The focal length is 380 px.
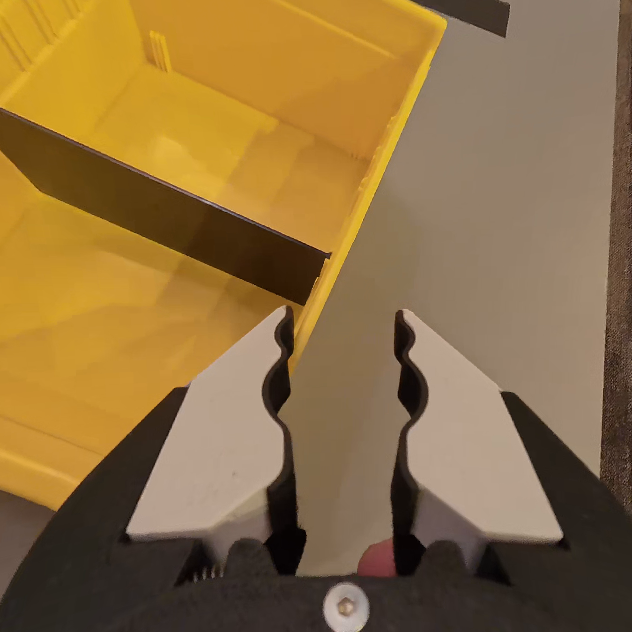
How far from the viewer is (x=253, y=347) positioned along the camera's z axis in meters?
0.109

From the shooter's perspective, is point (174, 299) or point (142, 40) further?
point (142, 40)

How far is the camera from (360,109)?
0.869ft

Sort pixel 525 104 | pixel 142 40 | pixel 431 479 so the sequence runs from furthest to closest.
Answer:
pixel 525 104 → pixel 142 40 → pixel 431 479

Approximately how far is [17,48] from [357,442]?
11.12 inches

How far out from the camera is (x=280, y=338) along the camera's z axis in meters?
0.118

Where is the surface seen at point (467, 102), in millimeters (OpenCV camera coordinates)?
(134, -184, 338)

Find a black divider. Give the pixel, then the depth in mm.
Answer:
(137,191), 206 mm

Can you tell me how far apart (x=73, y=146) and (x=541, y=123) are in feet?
1.179

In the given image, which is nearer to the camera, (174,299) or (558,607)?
(558,607)

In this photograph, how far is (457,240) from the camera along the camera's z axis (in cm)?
28.9

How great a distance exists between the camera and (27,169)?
0.237 m

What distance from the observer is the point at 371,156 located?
29.0 cm

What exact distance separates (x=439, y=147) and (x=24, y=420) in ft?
1.121

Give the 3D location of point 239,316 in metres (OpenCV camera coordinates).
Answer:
(-0.048, 0.002, 0.247)

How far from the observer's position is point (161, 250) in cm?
25.7

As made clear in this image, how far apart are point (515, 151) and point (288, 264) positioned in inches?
9.73

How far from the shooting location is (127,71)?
0.293 m
